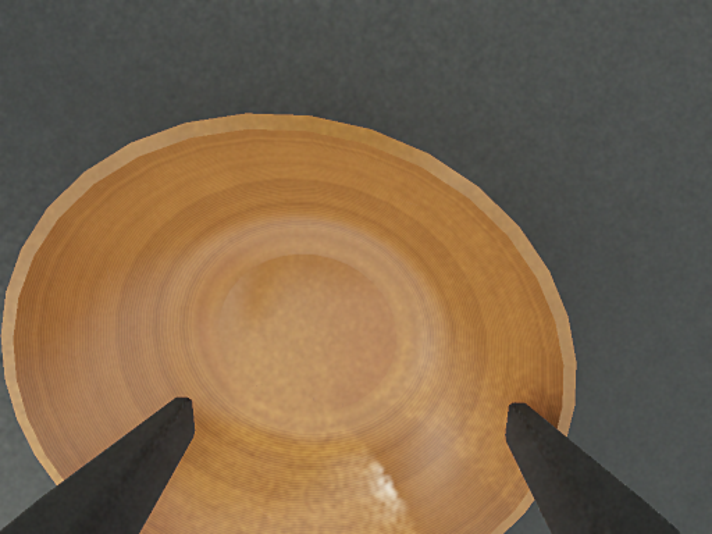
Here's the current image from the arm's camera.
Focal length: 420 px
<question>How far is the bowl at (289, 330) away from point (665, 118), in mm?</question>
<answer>approximately 132 millimeters</answer>
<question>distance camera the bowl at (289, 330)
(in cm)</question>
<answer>approximately 14.6 centimeters</answer>
